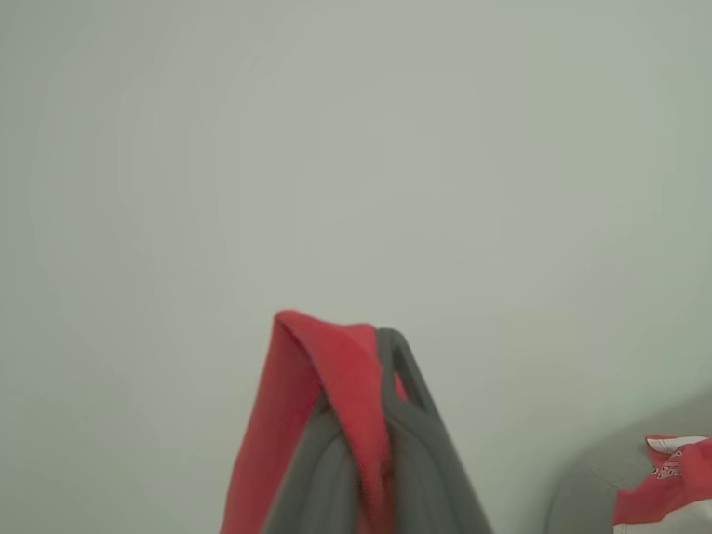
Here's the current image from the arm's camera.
(1) Between the spot at pixel (69, 85) and the spot at pixel (256, 327), how far is it in cm? Reply in plain English.
Solution: Estimated: 26.3 cm.
(2) am i right that the spot at pixel (256, 327) is further from camera than the spot at pixel (69, 85)
Solution: yes
(3) How far is the spot at pixel (181, 355) located from the spot at pixel (592, 346) in cm? Reply in plain English.
Solution: Best guess: 58.2 cm.
(4) Which has the lower depth value, the spot at pixel (592, 346) or the spot at pixel (181, 355)? Reply in plain English.
Solution: The spot at pixel (181, 355) is nearer the lens.
